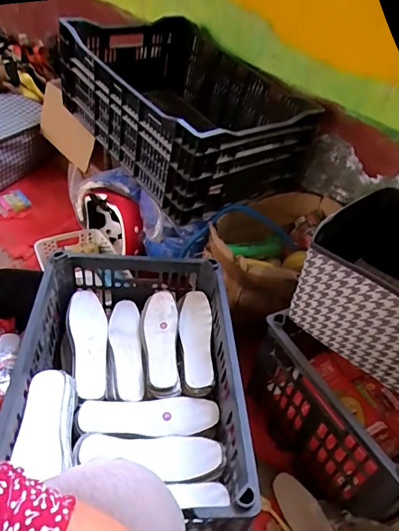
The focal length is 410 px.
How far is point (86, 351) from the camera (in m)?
0.777
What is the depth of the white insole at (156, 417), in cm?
70.1
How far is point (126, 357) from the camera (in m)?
0.796
